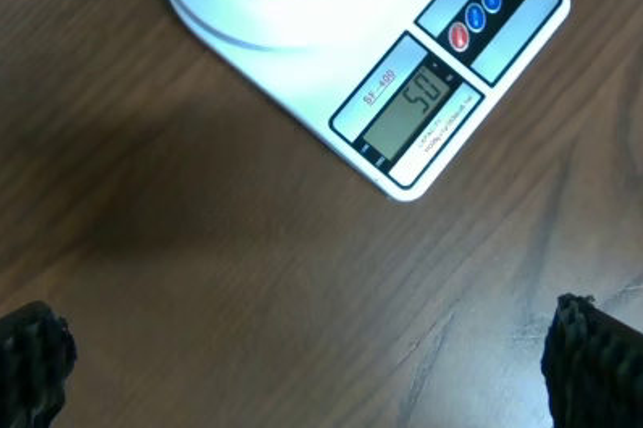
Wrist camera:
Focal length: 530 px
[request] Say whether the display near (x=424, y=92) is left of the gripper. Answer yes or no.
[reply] no
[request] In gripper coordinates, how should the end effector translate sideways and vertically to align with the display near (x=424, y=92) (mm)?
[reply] right 61 millimeters, then down 22 millimeters
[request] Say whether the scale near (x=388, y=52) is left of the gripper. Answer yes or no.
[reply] no
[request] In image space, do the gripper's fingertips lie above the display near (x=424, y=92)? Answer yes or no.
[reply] no
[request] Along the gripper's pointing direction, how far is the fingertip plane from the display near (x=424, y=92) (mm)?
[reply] 192 millimeters
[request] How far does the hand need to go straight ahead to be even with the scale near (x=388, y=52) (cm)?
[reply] 20.3 centimeters
